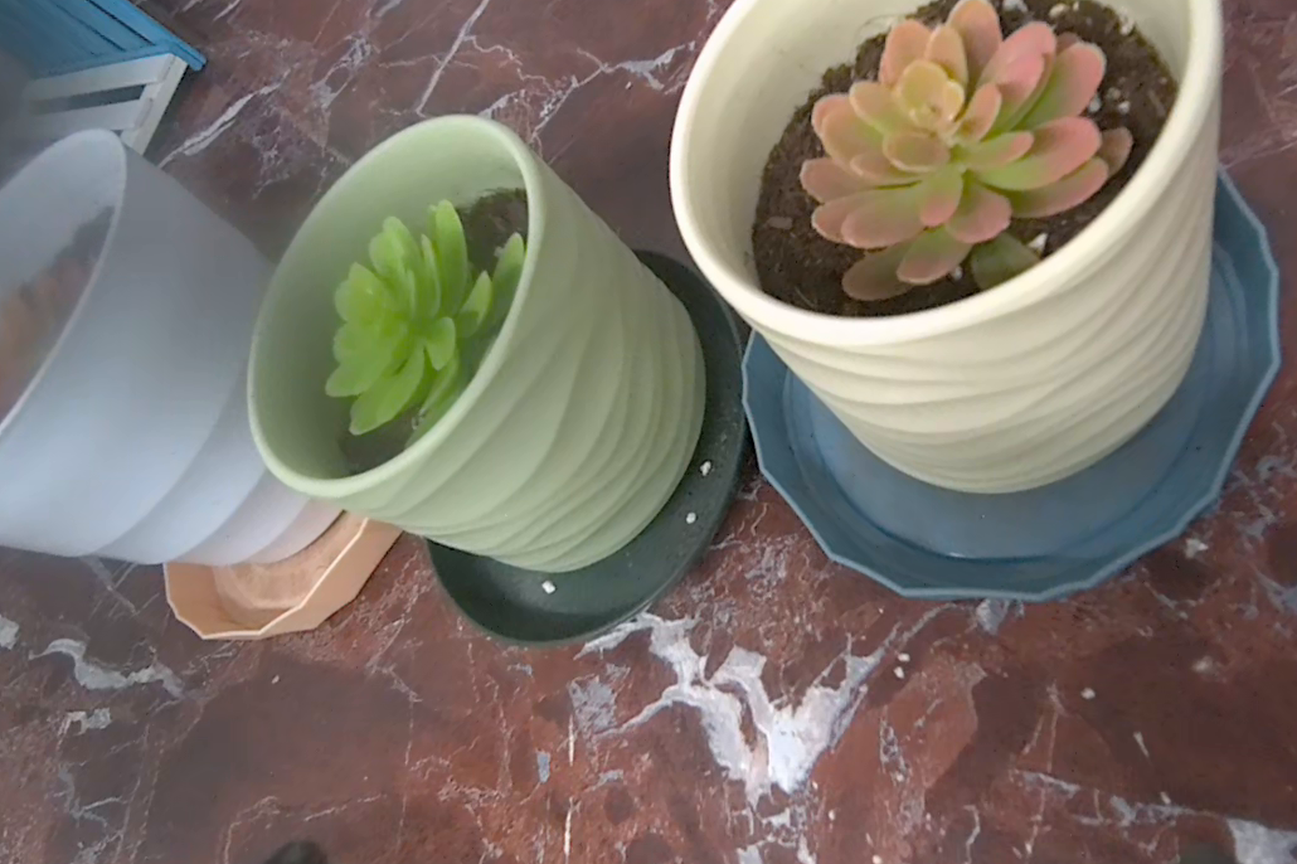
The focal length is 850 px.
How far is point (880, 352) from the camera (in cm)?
14.7
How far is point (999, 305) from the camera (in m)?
0.136
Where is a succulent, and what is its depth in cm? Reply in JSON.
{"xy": [963, 145], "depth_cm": 16.6}
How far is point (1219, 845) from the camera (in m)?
0.180
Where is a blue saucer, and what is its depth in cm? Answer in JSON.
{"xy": [938, 543], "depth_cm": 22.5}
